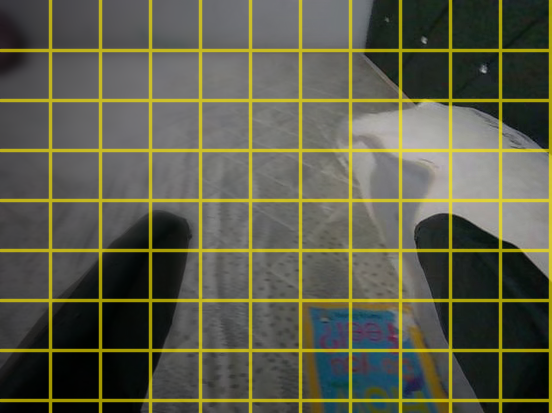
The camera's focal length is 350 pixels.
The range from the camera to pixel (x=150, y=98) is 1005 millimeters.
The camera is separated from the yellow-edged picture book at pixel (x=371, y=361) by 441 millimeters.
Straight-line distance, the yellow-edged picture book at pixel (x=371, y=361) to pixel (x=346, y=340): 38 millimeters.
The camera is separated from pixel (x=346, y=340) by 460 millimeters.
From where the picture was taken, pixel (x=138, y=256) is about 72 millimeters away.
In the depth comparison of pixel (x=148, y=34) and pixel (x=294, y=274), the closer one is pixel (x=294, y=274).
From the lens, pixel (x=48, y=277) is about 512 millimeters away.
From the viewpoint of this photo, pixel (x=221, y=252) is 565 millimeters away.
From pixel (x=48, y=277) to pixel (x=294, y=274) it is 361 millimeters.
